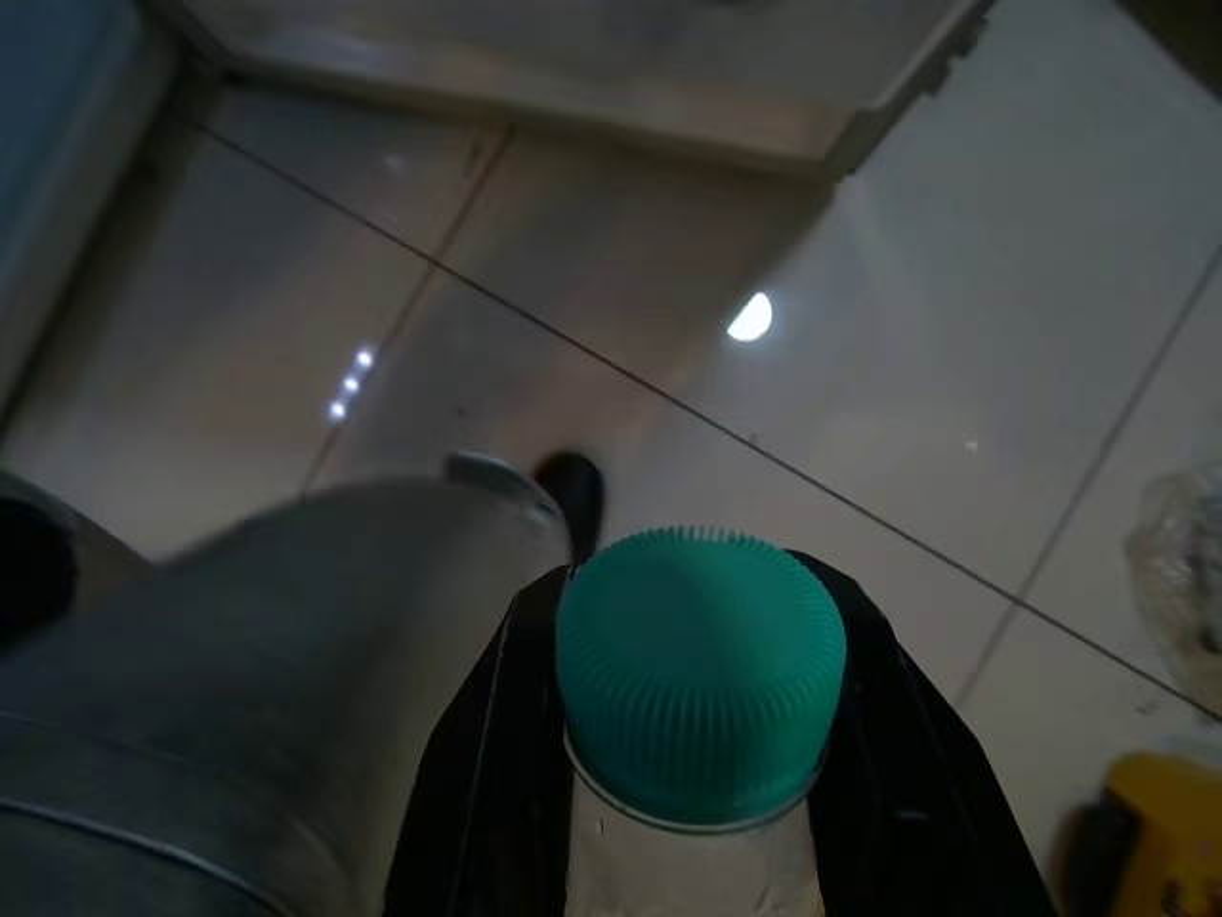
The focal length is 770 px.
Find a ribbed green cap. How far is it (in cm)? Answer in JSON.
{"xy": [697, 639], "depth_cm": 7.3}
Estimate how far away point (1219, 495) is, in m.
0.641
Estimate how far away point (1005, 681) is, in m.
0.647
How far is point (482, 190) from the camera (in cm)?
66.3
